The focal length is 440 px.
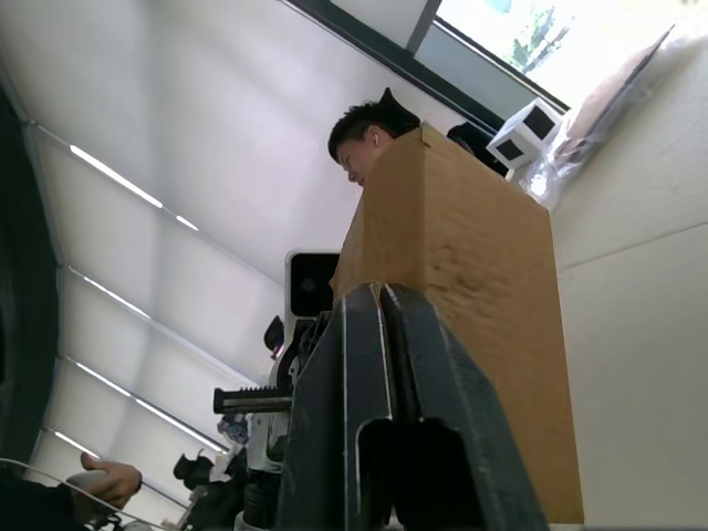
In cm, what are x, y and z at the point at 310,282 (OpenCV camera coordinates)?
(-2.7, 1.1, 26.4)

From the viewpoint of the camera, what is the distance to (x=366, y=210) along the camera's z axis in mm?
132

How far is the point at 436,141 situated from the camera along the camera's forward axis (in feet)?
0.403

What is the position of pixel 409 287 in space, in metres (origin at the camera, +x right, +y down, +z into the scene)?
(0.013, 0.006, 0.105)

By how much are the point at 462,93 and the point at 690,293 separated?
3.059 ft

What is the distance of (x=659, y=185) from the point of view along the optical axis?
14.81 inches

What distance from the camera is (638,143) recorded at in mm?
449

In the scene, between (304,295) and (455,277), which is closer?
(455,277)

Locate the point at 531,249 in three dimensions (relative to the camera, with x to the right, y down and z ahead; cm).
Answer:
(5.5, -0.5, 13.5)

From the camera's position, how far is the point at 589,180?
0.501 m

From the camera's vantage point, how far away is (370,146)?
43.55 inches

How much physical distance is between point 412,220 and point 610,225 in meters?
0.376

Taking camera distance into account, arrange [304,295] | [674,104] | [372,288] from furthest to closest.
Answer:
1. [674,104]
2. [304,295]
3. [372,288]

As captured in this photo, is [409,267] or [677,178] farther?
[677,178]

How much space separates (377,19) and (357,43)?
7.2cm

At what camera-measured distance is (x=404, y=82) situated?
1.099 meters

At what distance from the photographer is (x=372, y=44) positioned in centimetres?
104.4

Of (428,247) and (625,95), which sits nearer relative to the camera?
(428,247)

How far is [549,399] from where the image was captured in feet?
0.383

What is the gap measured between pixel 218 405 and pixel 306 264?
0.107 meters

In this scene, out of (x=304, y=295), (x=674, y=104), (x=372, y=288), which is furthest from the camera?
(x=674, y=104)

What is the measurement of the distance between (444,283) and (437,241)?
11 mm

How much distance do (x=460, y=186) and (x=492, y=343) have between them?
0.145 ft
